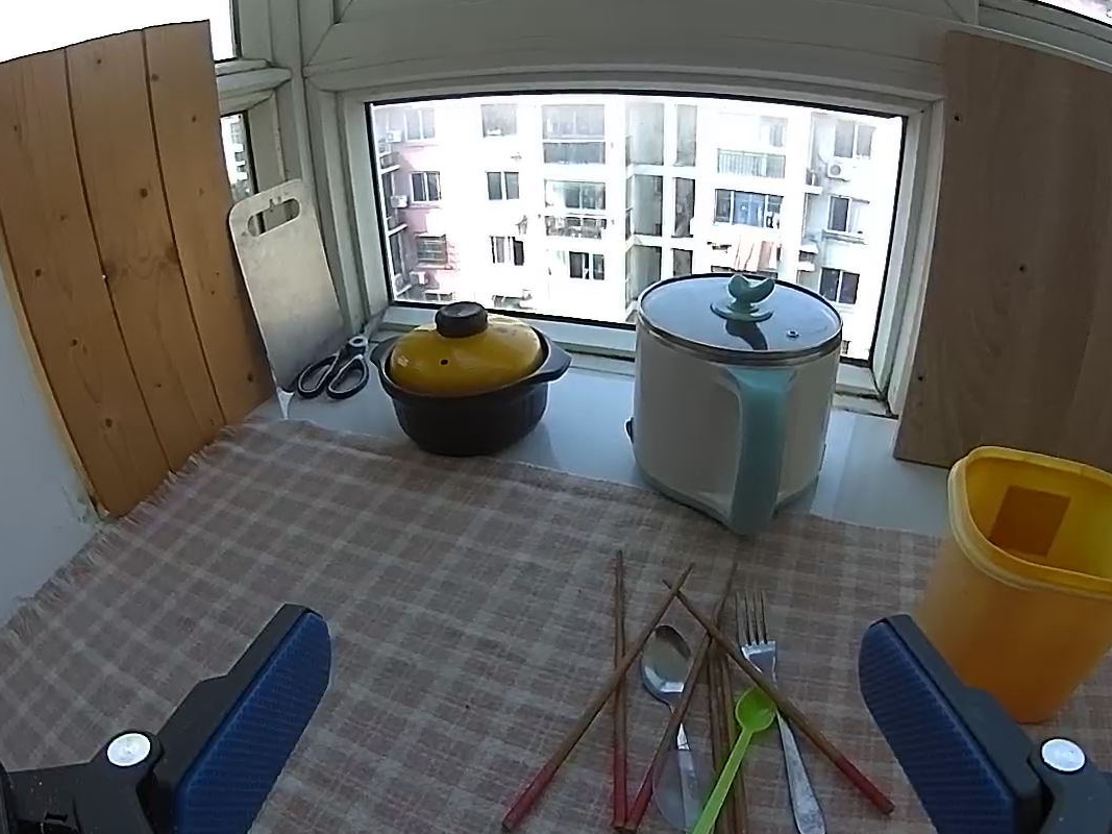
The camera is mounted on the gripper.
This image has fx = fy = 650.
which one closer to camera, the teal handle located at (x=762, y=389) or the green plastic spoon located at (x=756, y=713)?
The green plastic spoon.
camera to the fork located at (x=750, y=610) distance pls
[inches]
17.0 inches.
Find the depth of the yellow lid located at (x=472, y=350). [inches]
22.4 inches.
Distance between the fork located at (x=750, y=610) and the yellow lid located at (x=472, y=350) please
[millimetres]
325 millimetres.
